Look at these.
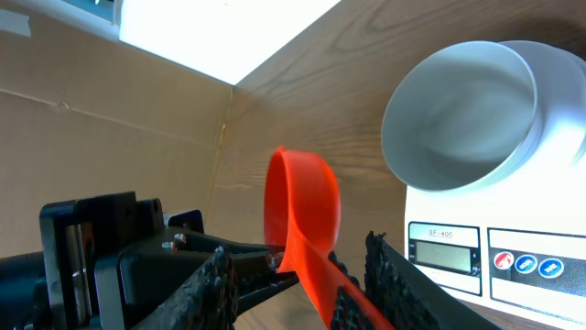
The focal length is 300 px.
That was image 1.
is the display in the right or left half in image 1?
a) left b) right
b
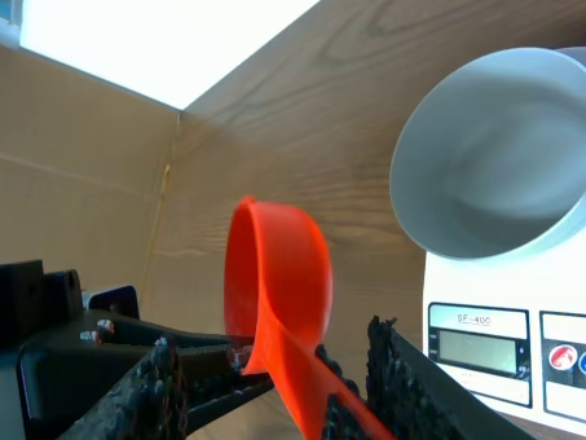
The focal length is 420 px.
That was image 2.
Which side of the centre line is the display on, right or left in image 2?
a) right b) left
a
